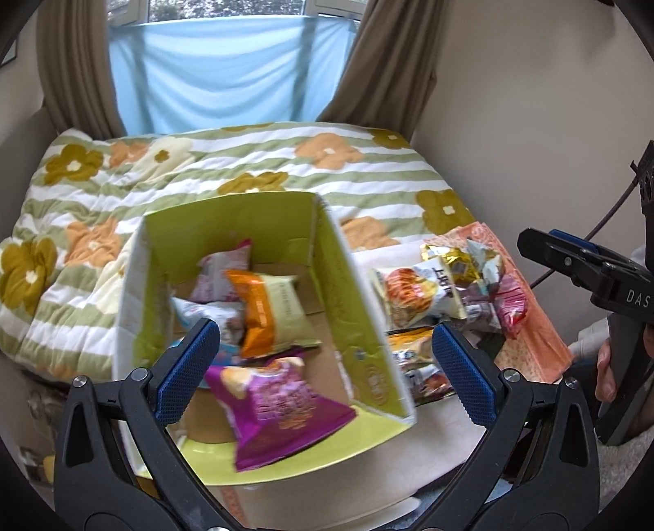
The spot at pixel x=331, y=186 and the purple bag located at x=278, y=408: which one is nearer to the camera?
the purple bag located at x=278, y=408
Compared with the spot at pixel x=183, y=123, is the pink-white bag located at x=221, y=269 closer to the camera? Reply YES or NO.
YES
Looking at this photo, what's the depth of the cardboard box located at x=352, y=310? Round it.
28 cm
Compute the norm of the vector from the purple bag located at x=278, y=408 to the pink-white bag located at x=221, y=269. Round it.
20 cm
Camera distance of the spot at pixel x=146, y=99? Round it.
88 cm
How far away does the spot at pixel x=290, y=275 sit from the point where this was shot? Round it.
40 cm
